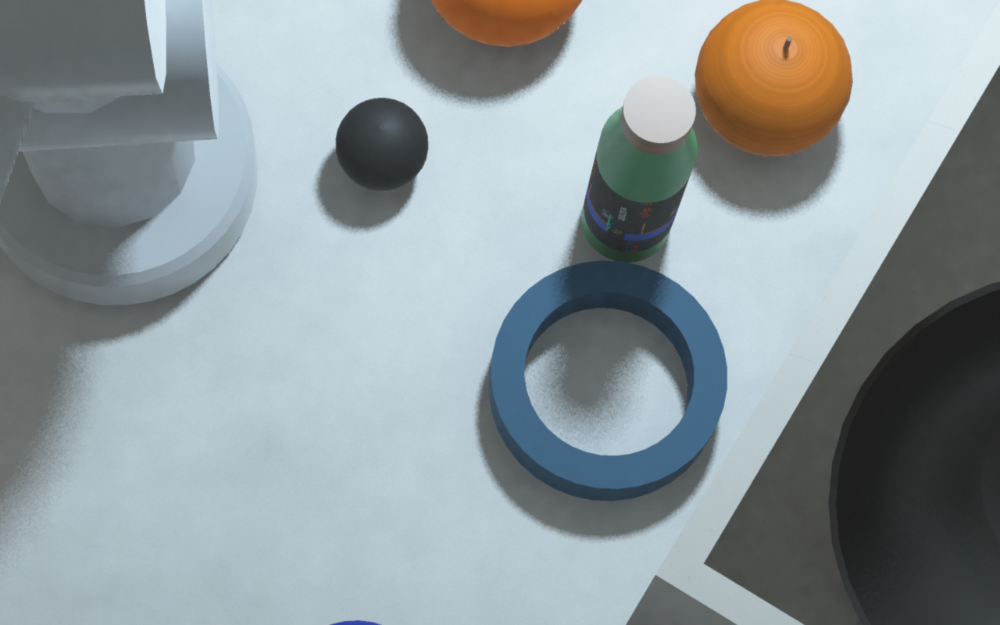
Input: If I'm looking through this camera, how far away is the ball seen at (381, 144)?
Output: 40.8 in
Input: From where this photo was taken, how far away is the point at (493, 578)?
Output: 40.2 in
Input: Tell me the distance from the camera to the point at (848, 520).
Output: 36.5 in
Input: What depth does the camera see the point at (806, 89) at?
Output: 40.6 in
